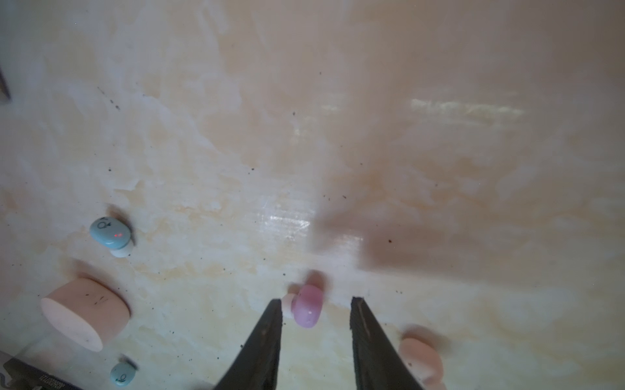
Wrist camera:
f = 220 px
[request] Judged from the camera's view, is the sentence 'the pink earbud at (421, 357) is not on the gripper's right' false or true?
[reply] False
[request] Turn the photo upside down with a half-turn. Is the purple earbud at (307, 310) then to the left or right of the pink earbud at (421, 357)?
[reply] Right
